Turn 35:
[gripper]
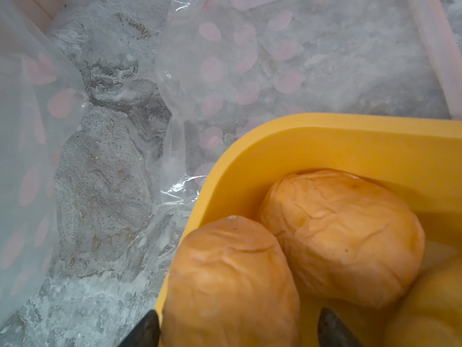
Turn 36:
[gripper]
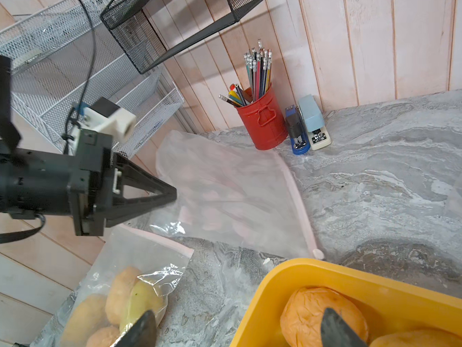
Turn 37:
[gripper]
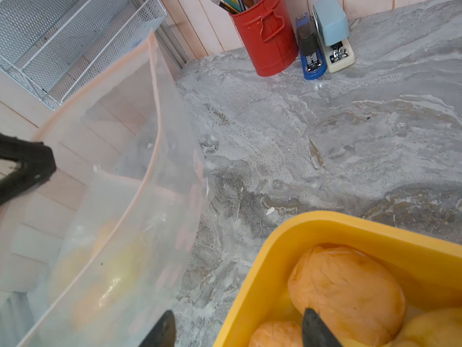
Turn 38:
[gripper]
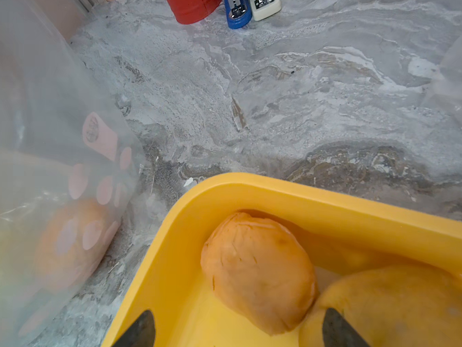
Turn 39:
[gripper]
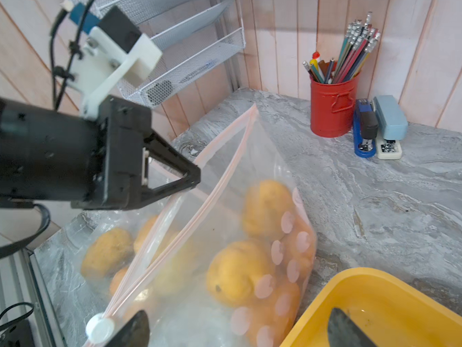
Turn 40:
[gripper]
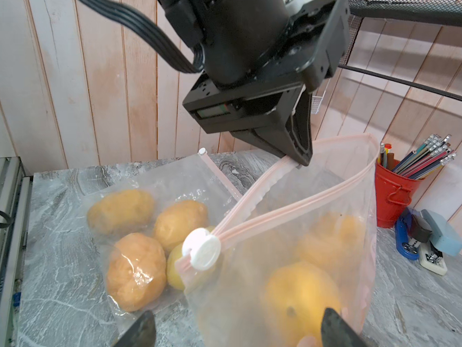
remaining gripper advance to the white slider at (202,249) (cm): 2
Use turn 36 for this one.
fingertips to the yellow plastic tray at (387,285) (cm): 17
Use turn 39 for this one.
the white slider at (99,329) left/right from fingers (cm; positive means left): 9
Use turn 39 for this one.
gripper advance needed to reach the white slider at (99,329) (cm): 3
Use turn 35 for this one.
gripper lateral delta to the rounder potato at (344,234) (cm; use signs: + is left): -5
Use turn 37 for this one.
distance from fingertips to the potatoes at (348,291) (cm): 11
